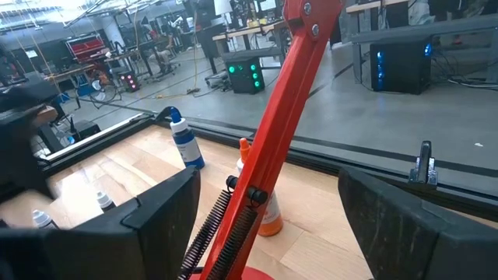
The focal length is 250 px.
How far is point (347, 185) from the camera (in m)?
0.098
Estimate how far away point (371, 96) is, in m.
2.603
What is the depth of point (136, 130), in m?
0.744
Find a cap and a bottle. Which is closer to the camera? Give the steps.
Cap: at (104, 201), depth ≈ 38.4 cm
Bottle: at (184, 137), depth ≈ 42.9 cm
Depths: 38.4 < 42.9
Closer: cap
